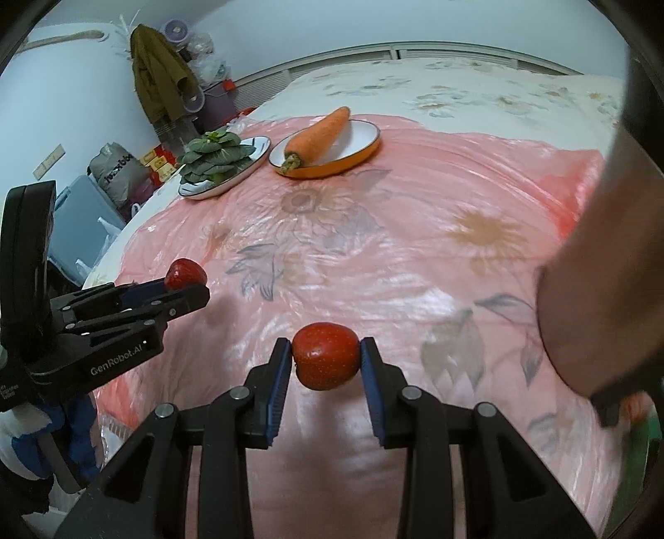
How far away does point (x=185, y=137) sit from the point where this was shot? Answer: about 146.7 cm
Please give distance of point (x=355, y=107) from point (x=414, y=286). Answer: about 46.3 cm
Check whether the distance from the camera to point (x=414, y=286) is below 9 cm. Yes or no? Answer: no
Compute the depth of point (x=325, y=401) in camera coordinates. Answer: about 14.9 cm
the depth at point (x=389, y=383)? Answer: about 8.5 cm
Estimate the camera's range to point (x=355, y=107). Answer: about 45.8 cm
